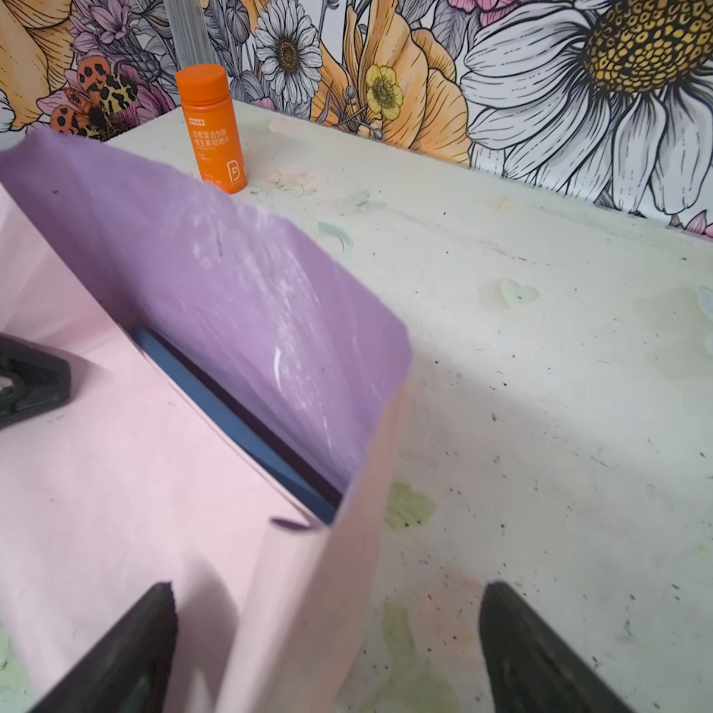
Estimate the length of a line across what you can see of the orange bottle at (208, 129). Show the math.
Actual size ≈ 5.1 cm
Edges: (189, 134), (236, 124)
Apparent size = √((236 - 189)² + (134 - 124)²) = 48 px
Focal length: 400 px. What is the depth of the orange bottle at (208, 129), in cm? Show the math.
Depth = focal length × actual size / apparent size = 400 × 5.1 / 48 = 42.5 cm
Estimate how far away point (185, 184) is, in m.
0.10
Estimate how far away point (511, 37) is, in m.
0.42
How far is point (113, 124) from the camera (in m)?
0.63
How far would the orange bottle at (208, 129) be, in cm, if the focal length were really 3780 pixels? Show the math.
Depth = focal length × actual size / apparent size = 3780 × 5.1 / 48 = 401.6 cm
